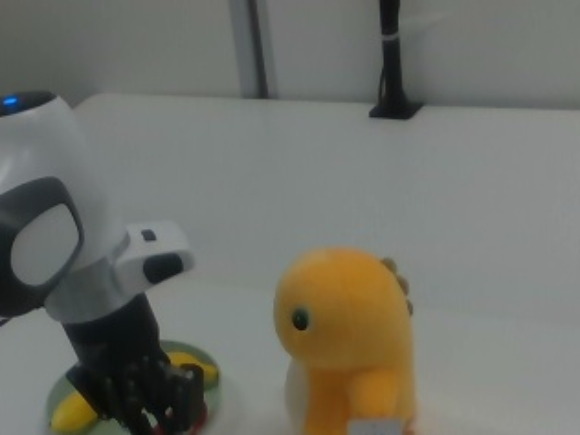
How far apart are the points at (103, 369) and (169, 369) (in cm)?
5.6
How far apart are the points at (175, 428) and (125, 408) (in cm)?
5.1
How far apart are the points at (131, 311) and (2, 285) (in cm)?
15.5
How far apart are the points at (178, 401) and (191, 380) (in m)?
0.023
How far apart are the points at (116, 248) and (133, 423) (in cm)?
19.7
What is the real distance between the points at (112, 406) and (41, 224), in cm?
24.5
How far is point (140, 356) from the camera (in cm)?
93.0
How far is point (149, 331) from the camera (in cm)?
93.3
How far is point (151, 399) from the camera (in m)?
0.961
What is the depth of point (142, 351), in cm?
92.9
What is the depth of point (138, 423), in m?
1.018
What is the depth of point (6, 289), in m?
0.781
